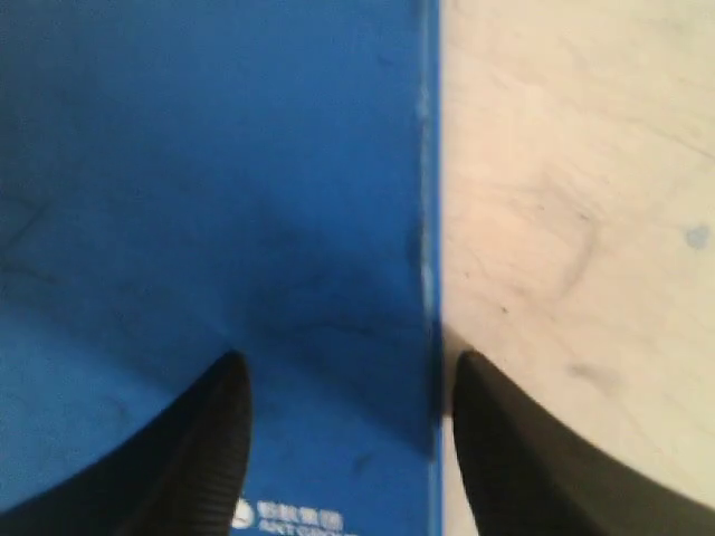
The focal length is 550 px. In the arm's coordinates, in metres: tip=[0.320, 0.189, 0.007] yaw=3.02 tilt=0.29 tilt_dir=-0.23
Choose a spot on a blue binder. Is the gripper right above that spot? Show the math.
Blue binder: pixel (278, 313)
Going straight down, the gripper lands at: (354, 388)
Gap right in the picture ~ -0.016 m
Gap up in the picture ~ 0.017 m
Picture right, in the arm's axes = (cos(yaw), sin(yaw)) = (cos(3.02), sin(3.02)) = (-0.993, 0.121)
Picture up, in the arm's axes = (-sin(yaw), cos(yaw)) = (-0.121, -0.993)
Move = gap right * picture right + gap up * picture up = -0.016 * (-0.993, 0.121) + 0.017 * (-0.121, -0.993) = (0.014, -0.019) m
Target = tip + move = (0.320, 0.189) + (0.014, -0.019) = (0.334, 0.170) m
Length of the move = sqrt(0.014**2 + (-0.019)**2) = 0.024 m
Lined up (within 0.02 m)? 0.024 >= 0.02, so no
